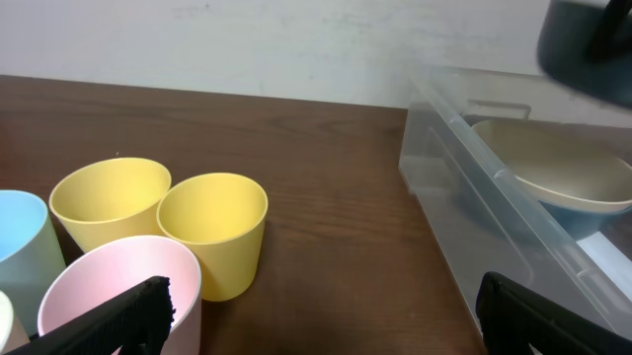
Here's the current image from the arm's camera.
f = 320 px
Moving straight along its axis, the tool tip reaches the level of the yellow cup at <213, 206> after 16.4cm.
The side of the gripper that the yellow cup at <213, 206> is on is the left.
